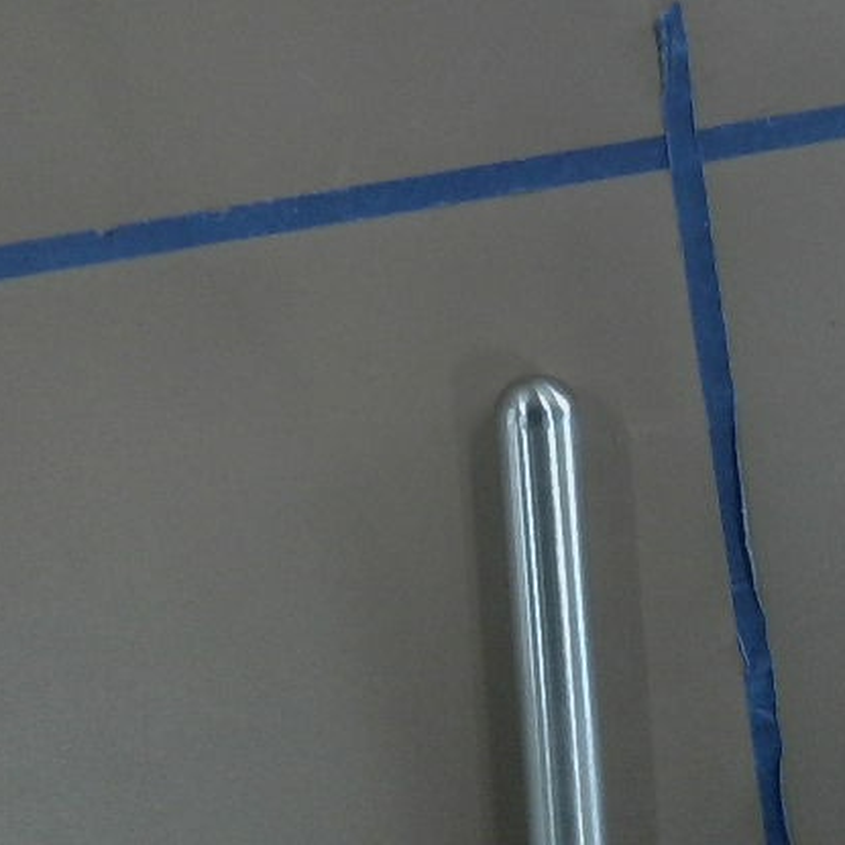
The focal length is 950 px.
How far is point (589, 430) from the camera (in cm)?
28.3
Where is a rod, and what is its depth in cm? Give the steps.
Location: (538, 426)
Endpoints: (515, 615), (586, 610)
Apparent size = √((586 - 515)² + (615 - 610)²) = 71 px
Real size ≈ 2.1 cm
Distance = focal length × real size / apparent size = 950 × 2.1 / 71 = 28.1 cm
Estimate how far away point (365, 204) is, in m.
0.270
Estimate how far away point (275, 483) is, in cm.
28.0
